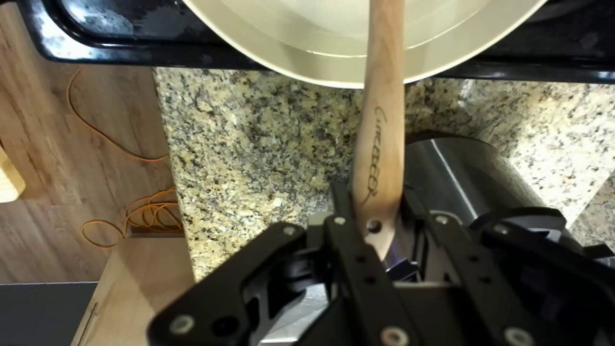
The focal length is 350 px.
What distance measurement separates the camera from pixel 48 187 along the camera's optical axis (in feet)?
5.018

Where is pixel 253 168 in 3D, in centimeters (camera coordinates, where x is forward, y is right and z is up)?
(44.9, -7.1, 0.6)

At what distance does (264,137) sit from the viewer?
1.382ft

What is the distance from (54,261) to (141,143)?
963 millimetres

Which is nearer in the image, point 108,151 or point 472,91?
point 472,91

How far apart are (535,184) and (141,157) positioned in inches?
55.28

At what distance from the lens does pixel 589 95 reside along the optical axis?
0.419 m

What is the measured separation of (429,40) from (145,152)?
140.9 cm

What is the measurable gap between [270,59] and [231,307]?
19.2 cm

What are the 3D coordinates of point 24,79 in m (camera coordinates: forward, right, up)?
(1.228, -0.994, 0.328)

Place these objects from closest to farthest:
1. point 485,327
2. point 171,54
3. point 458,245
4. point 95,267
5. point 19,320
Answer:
1. point 485,327
2. point 458,245
3. point 171,54
4. point 95,267
5. point 19,320

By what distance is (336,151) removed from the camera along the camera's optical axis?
441mm

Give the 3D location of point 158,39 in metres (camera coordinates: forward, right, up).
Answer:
(0.289, -0.124, 0.110)

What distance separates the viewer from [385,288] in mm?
86

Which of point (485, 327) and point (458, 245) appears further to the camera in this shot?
point (458, 245)

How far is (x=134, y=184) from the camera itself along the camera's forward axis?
1.549 m

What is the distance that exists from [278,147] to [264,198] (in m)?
0.087

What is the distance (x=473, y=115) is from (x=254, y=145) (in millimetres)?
266

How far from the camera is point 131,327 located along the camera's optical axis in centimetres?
128.6

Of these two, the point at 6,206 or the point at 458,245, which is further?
the point at 6,206

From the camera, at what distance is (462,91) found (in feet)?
1.321

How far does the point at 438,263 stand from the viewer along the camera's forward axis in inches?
4.31

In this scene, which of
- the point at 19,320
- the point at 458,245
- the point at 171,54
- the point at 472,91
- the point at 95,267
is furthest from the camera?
the point at 19,320
